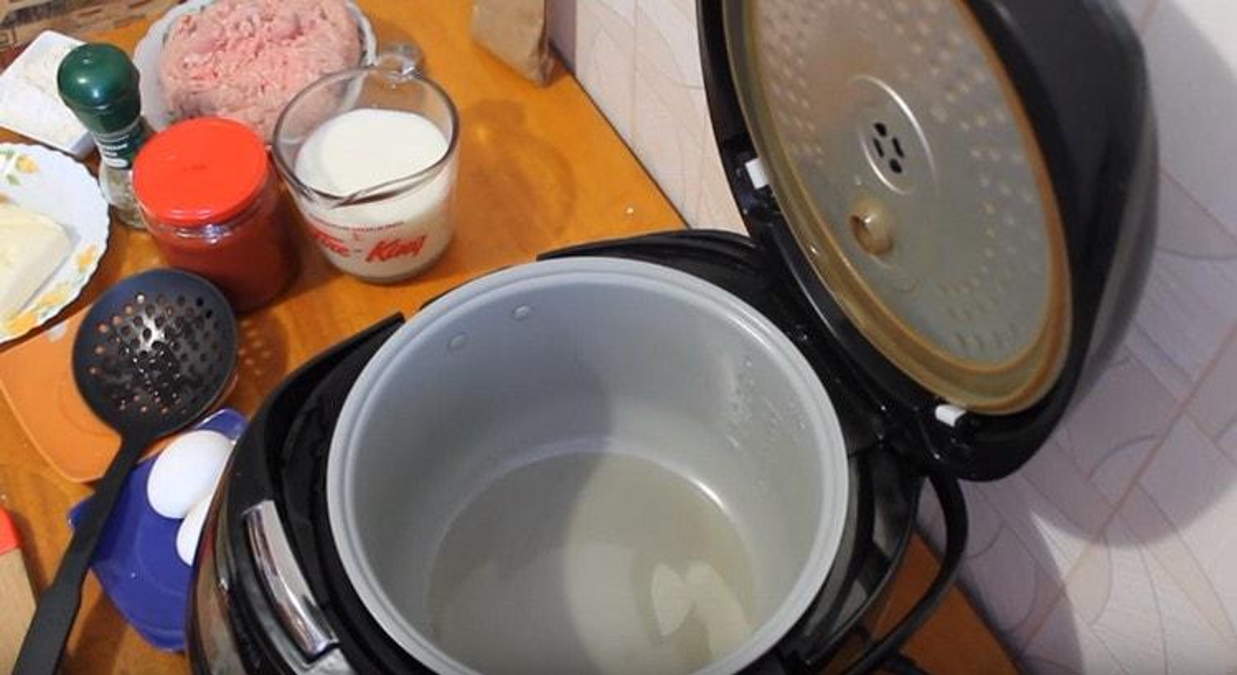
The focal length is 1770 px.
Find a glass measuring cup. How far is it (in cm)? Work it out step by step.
Pixel: (373, 167)
Edge pixels: (358, 68), (390, 281)
Apparent span = sqrt((390 - 358)^2 + (281 - 68)^2) = 215 px
Physical span ≈ 12.7 cm
Distance from the camera = focal length * physical span / apparent span = 1770 * 12.7 / 215 = 104.6 cm
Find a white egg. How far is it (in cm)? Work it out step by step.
Pixel: (187, 472)
Edge pixels: (155, 512), (220, 434)
Apparent span = sqrt((220 - 155)^2 + (512 - 434)^2) = 102 px
Physical span ≈ 5.4 cm
Distance from the camera = focal length * physical span / apparent span = 1770 * 5.4 / 102 = 93.7 cm
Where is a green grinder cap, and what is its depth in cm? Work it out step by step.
Pixel: (99, 88)
Edge pixels: (75, 48), (126, 127)
Apparent span = sqrt((126 - 75)^2 + (127 - 48)^2) = 94 px
Physical span ≈ 5.3 cm
Distance from the camera = focal length * physical span / apparent span = 1770 * 5.3 / 94 = 99.8 cm
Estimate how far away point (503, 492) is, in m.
0.953
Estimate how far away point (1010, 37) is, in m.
0.654
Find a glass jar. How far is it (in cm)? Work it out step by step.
Pixel: (216, 208)
Edge pixels: (169, 127), (272, 297)
Apparent span = sqrt((272 - 169)^2 + (297 - 127)^2) = 199 px
Physical span ≈ 11.2 cm
Distance from the camera = focal length * physical span / apparent span = 1770 * 11.2 / 199 = 99.6 cm
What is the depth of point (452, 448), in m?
0.932
